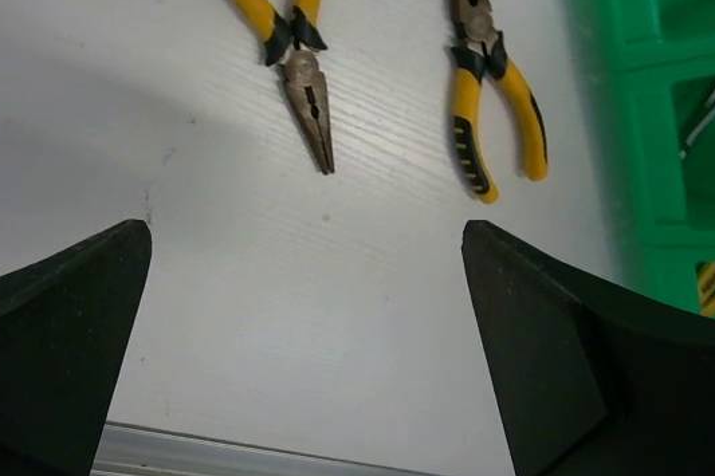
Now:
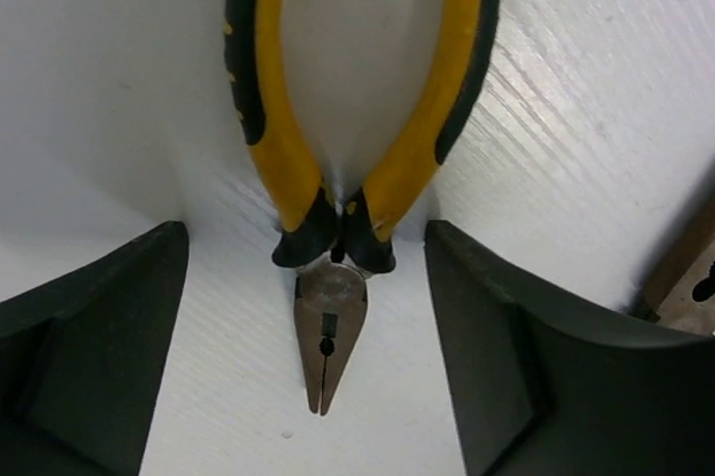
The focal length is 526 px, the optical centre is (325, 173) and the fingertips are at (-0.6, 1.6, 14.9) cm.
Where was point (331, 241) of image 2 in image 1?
[290, 37]
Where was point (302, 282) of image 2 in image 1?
[285, 69]
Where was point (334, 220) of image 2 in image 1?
[287, 26]
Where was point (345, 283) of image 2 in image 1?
[307, 62]
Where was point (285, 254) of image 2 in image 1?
[269, 55]
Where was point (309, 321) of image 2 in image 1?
[298, 97]
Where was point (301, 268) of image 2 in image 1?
[281, 61]
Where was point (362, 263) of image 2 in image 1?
[310, 42]
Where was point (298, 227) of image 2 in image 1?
[271, 34]
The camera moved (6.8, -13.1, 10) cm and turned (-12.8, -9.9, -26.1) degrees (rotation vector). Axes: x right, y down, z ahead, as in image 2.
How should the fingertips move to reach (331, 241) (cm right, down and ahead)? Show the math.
Same point in image 1: (290, 37)
Lens distortion: small
Corrected for the turn = (290, 37) rotated by (12.8, 9.9, 26.1) degrees = (478, -78)
Disparity in y = -78 − 241 = -319 px
Pixels from centre = -78 − 173 = -251 px
Depth = (focal length × move down − pixels from centre × move ahead) / disparity = (526 × (-13.1) − (-251) × 10) / (-319) = (-6890.6 − (-2510)) / (-319) = -4380.6 / (-319) = 13.7 cm
Right of the camera = (x − centre x) × depth / focal length = (331 − 325) × 13.7 / 526 = 0.2 cm
Down from the camera = (y − centre y) × depth / focal length = (241 − 173) × 13.7 / 526 = 1.8 cm
From the fingertips = (right, down, depth) − fingertips = (0.2, 1.8, 13.7) − (-0.6, 1.6, 14.9) = (0.8, 0.2, -1.2) cm
Would the fingertips close on that exact spot? yes
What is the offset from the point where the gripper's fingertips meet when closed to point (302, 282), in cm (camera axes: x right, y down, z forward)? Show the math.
Same point in image 1: (285, 69)
Lens distortion: small
Corrected for the turn = (285, 69) rotated by (12.8, 9.9, 26.1) degrees = (456, -45)
Disparity in y = -45 − 282 = -327 px
Pixels from centre = -45 − 173 = -218 px
Depth = (focal length × move down − pixels from centre × move ahead) / disparity = (526 × (-13.1) − (-218) × 10) / (-327) = (-6890.6 − (-2180)) / (-327) = -4710.6 / (-327) = 14.4 cm
Right of the camera = (x − centre x) × depth / focal length = (302 − 325) × 14.4 / 526 = -0.6 cm
Down from the camera = (y − centre y) × depth / focal length = (282 − 173) × 14.4 / 526 = 3.0 cm
From the fingertips = (right, down, depth) − fingertips = (-0.6, 3.0, 14.4) − (-0.6, 1.6, 14.9) = (0.0, 1.4, -0.5) cm
Would the fingertips close on that exact spot? yes
